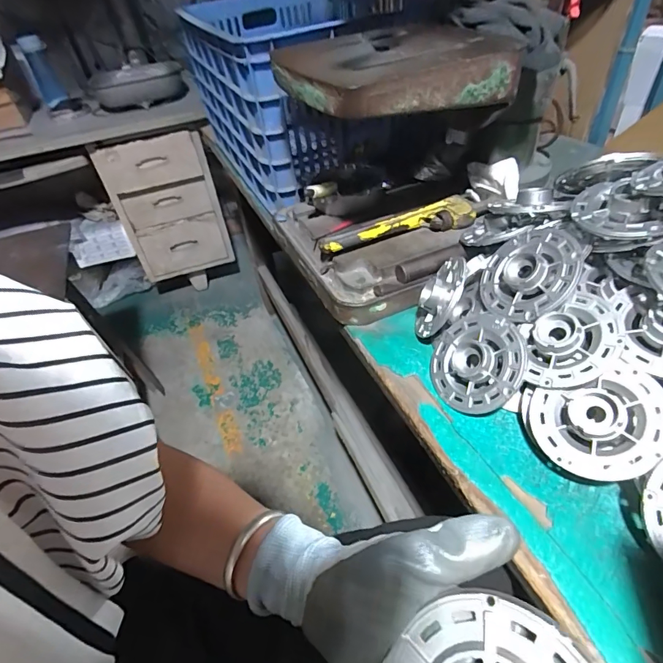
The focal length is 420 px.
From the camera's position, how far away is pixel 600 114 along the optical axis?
1008mm

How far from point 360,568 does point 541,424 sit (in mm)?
269

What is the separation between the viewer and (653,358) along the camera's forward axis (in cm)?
39.2

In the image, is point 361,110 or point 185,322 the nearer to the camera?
point 361,110

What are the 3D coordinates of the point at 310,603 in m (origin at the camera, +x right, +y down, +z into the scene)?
(-0.012, 0.154, 0.241)

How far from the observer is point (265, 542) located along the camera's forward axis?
0.27 metres

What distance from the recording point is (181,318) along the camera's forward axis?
1.77 metres

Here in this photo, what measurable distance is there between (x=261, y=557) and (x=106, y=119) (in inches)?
64.91

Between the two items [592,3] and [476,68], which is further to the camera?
[592,3]

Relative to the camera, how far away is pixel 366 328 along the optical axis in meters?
0.59

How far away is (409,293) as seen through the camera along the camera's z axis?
59.6 centimetres

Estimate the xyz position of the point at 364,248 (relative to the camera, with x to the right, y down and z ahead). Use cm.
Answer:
(4.8, -12.2, 62.3)

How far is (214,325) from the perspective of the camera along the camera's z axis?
1730 mm

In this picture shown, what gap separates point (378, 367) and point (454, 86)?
1.114 feet

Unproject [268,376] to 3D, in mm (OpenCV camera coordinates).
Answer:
(-221, 157, 1480)

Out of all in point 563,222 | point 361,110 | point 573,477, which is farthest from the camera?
point 563,222

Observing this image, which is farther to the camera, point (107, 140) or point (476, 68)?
point (107, 140)

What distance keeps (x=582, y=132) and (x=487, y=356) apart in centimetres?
83.4

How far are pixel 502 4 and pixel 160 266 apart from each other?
1432mm

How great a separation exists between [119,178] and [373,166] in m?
1.07

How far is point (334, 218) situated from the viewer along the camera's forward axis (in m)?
0.71

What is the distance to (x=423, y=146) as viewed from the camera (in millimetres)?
787

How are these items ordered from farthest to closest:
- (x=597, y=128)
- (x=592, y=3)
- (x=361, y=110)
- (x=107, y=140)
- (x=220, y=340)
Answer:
(x=220, y=340)
(x=107, y=140)
(x=597, y=128)
(x=592, y=3)
(x=361, y=110)
